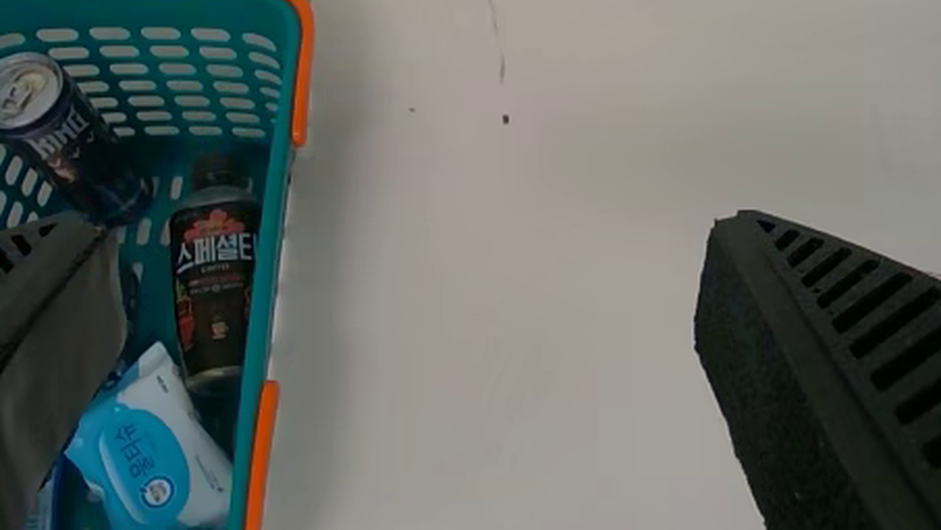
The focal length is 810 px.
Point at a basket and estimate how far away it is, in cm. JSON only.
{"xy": [190, 53], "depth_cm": 54.4}
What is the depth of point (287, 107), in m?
0.427
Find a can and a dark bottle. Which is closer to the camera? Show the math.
Can: at (30, 102), depth: about 48.7 cm
Dark bottle: at (212, 227), depth: about 53.9 cm
Compare the depths: 48.7 < 53.9
Closer: can
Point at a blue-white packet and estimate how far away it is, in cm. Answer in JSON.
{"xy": [140, 447], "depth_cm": 49.0}
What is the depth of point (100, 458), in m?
0.487
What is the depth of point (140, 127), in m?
0.616
